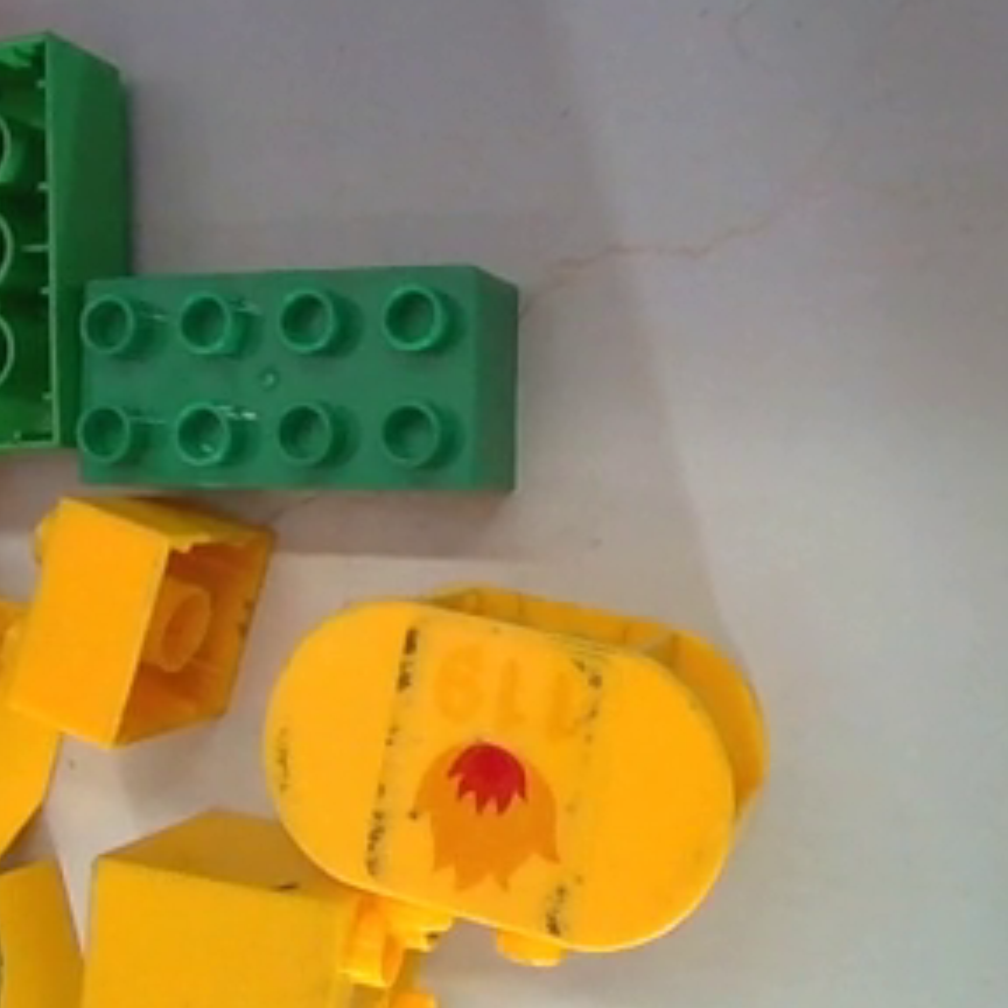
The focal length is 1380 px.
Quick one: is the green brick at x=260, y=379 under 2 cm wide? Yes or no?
No.
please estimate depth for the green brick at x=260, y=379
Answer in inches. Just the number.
7.8
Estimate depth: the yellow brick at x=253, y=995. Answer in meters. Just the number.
0.181
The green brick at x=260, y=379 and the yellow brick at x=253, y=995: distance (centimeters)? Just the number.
8.4
